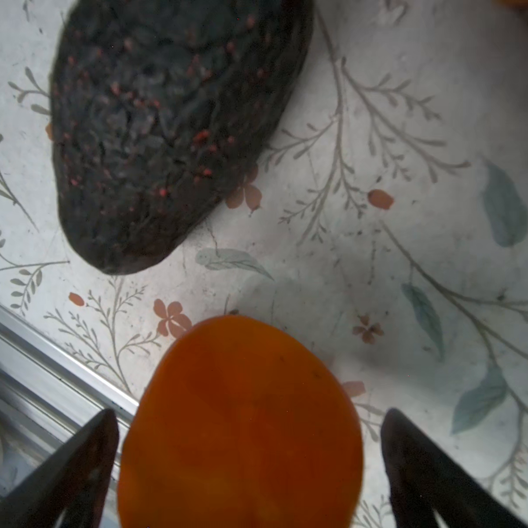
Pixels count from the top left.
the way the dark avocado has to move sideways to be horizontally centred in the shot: right.
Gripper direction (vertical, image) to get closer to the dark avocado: up.
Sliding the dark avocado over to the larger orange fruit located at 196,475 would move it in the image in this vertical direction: down.
